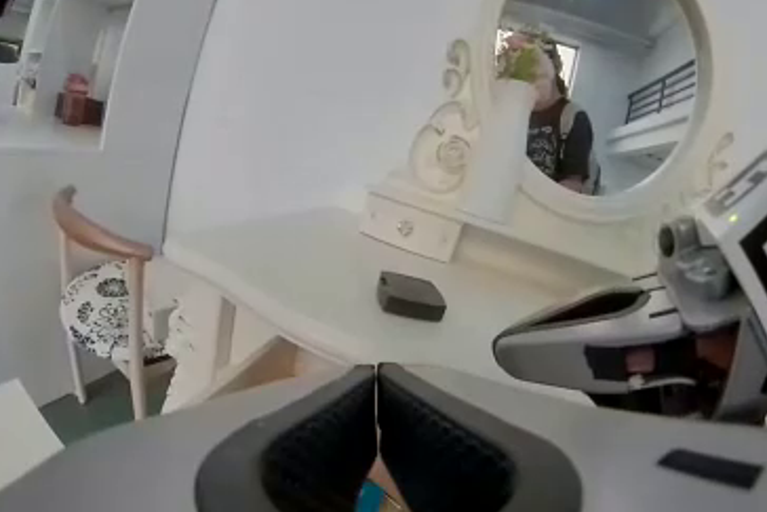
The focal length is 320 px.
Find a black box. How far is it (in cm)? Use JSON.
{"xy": [414, 298], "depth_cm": 30.8}
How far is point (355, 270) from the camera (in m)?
0.390
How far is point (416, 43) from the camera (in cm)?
63.3
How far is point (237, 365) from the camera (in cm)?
25.2
